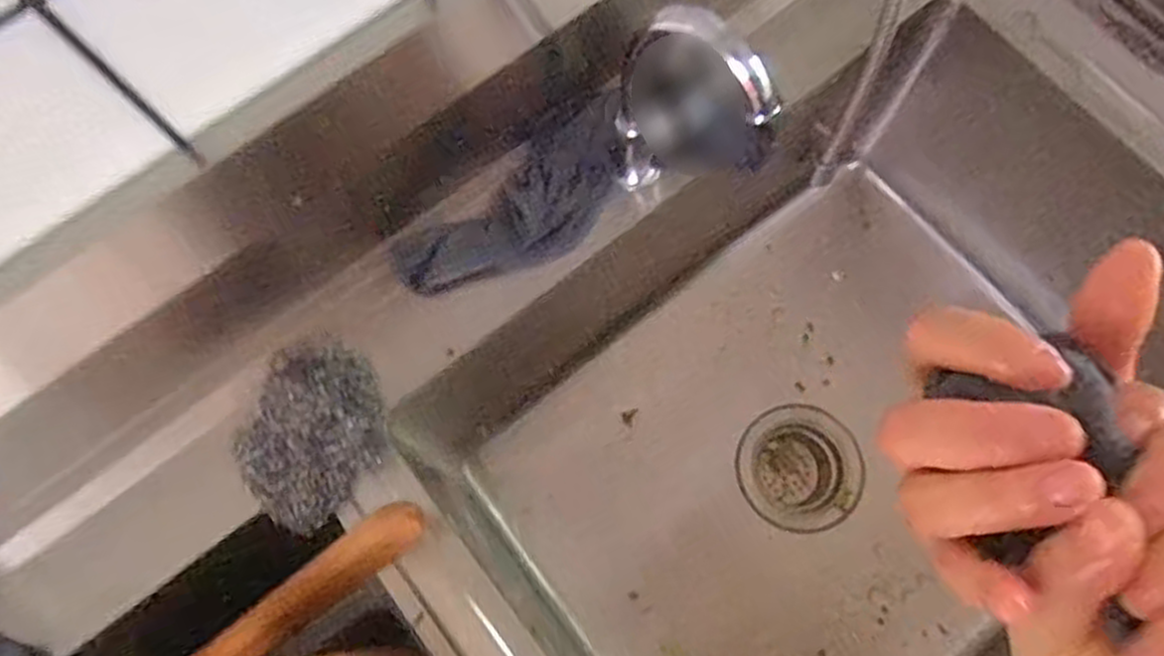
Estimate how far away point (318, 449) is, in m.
0.45
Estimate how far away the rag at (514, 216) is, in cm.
50.6
